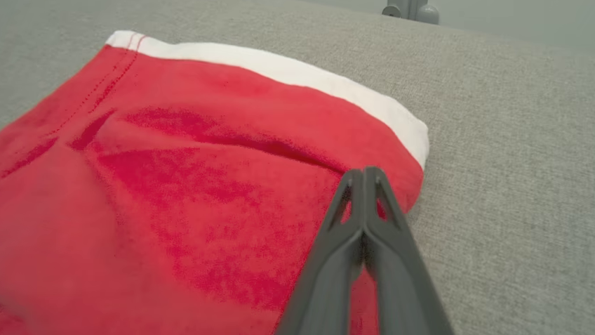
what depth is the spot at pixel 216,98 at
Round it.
Seen from the camera, the spot at pixel 216,98 lies at a depth of 6 inches.
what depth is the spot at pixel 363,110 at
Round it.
Seen from the camera, the spot at pixel 363,110 lies at a depth of 6 inches.
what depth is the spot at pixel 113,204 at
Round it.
Seen from the camera, the spot at pixel 113,204 lies at a depth of 5 inches.
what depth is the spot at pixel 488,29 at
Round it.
Seen from the camera, the spot at pixel 488,29 lies at a depth of 21 inches.
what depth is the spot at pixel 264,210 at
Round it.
Seen from the camera, the spot at pixel 264,210 lies at a depth of 5 inches.
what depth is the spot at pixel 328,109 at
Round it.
Seen from the camera, the spot at pixel 328,109 lies at a depth of 6 inches.
